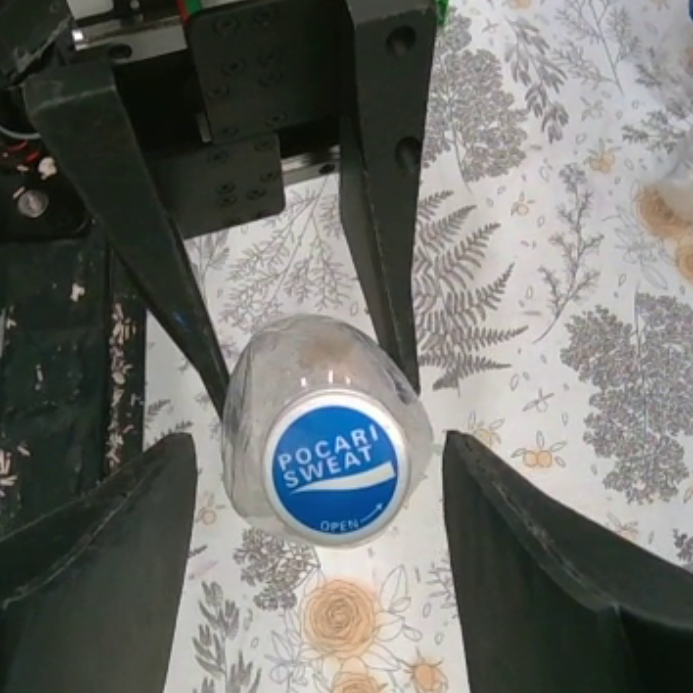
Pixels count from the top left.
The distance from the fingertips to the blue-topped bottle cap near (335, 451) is 0.4 centimetres.
